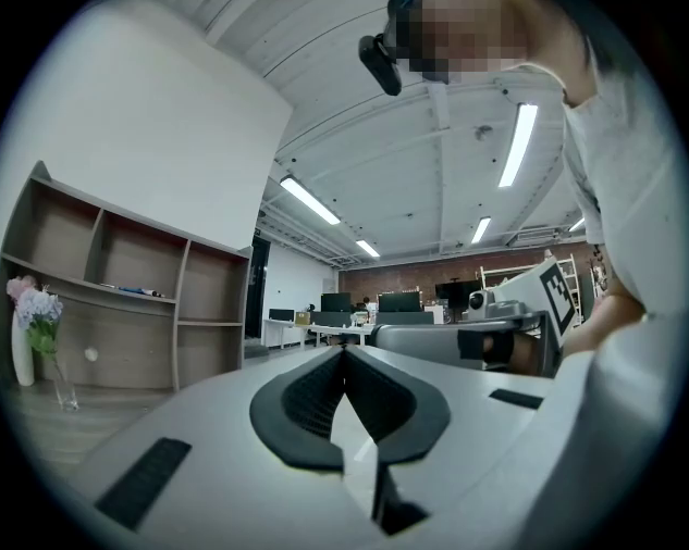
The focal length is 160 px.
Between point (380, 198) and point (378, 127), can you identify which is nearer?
point (378, 127)

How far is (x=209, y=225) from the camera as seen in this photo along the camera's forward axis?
23.85 inches

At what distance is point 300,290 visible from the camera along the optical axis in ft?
15.599

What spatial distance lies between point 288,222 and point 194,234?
291.9 centimetres

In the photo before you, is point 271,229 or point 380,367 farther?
point 271,229

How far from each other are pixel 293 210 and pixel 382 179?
175.9 centimetres

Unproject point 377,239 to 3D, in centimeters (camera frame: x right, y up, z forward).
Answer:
(89.2, 96.8, 435.6)

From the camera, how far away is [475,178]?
1965 mm

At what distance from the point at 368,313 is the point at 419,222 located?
2.395 metres

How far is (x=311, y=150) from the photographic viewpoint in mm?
1730

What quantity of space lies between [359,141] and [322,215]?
121.0 cm

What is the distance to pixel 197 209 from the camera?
0.550 m

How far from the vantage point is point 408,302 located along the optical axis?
2.301 metres

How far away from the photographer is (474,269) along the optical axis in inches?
166.65

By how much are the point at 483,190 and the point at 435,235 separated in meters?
1.855

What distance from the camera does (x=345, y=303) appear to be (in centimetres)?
284.8

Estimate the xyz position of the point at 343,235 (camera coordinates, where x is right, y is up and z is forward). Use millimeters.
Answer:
(-28, 1012, 4072)

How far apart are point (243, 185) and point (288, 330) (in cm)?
401.7

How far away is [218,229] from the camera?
0.645 m

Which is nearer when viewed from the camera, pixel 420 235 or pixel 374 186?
pixel 374 186

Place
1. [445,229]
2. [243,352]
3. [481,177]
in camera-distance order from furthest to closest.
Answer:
1. [445,229]
2. [481,177]
3. [243,352]

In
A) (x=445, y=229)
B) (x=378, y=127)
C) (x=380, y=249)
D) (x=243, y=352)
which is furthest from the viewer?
(x=380, y=249)

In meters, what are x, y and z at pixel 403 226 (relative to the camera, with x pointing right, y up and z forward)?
(1.387, 1.142, 3.643)
